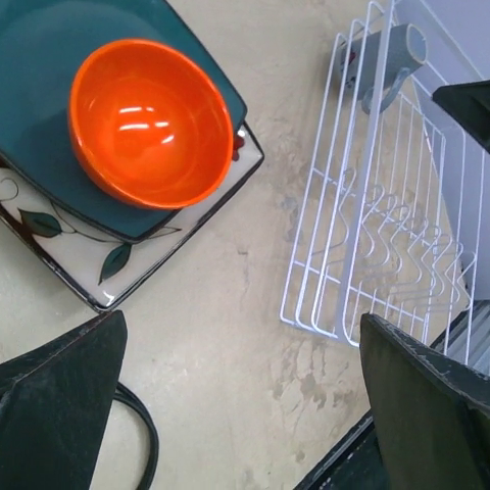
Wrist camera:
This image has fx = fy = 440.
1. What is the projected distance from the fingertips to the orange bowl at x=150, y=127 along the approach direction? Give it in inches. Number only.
7.3
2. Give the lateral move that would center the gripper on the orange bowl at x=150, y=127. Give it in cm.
left by 7.1
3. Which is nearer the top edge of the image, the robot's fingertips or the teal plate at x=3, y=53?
the teal plate at x=3, y=53
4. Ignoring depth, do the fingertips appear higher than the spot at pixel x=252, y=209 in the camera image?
no
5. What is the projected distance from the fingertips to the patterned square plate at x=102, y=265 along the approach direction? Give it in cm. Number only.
11.8
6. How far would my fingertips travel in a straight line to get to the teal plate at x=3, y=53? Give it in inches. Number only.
9.8
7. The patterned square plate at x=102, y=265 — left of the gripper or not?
yes
